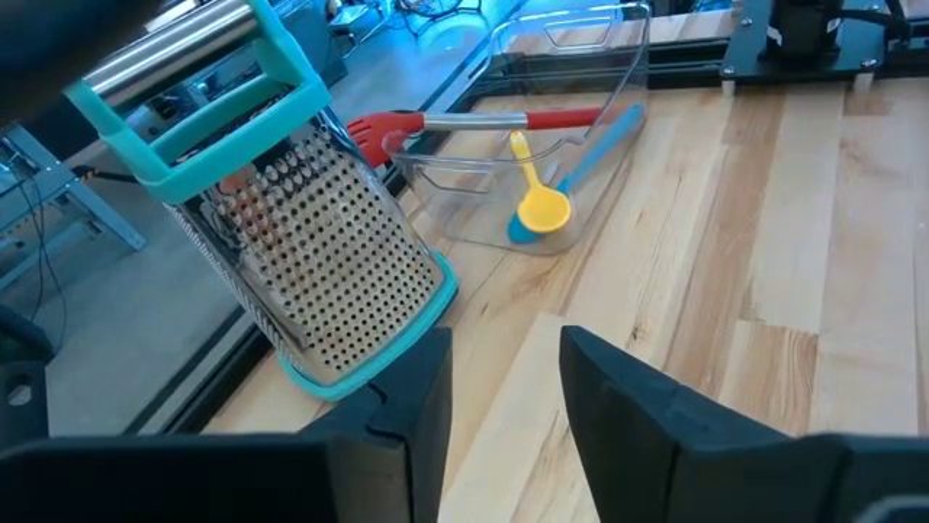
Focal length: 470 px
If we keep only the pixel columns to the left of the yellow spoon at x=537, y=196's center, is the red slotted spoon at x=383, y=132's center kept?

Yes.

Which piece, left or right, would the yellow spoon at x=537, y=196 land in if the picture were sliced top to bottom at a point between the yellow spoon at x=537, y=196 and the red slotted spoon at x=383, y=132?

Right.

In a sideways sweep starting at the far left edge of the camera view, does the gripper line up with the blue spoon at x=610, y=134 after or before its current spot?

After.

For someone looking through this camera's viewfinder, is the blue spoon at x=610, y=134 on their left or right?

Right.

